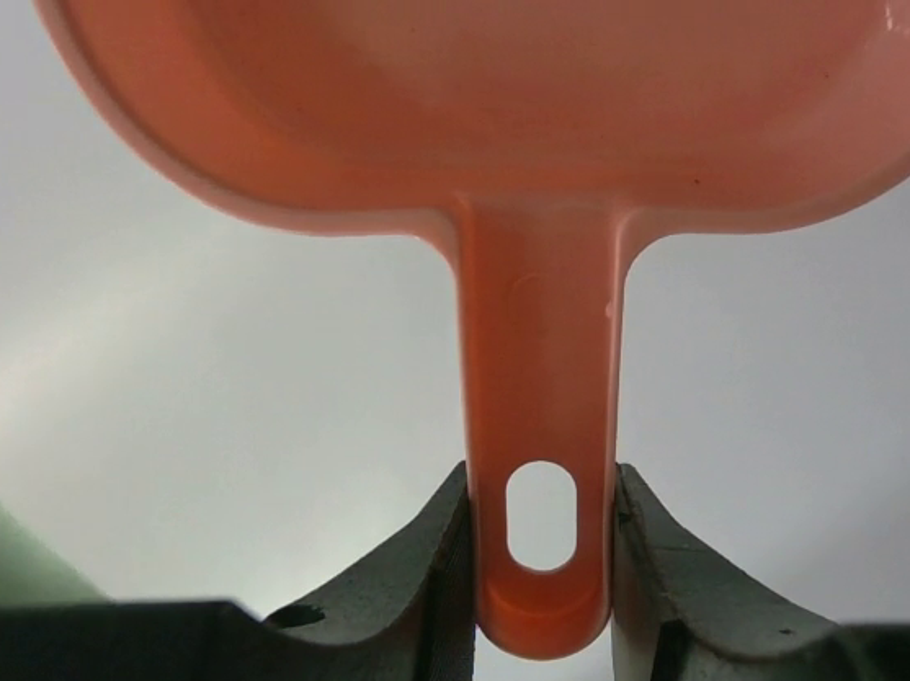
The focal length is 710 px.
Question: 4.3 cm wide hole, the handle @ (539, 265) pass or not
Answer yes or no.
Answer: yes

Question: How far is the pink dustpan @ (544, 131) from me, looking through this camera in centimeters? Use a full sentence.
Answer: The image puts the pink dustpan @ (544, 131) at a depth of 12 cm.

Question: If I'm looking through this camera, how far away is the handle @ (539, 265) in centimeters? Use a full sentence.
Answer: The z-distance from the camera to the handle @ (539, 265) is 11 cm.

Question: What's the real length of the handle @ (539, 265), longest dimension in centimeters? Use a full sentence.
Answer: The real-world length of the handle @ (539, 265) comes to approximately 8 cm.

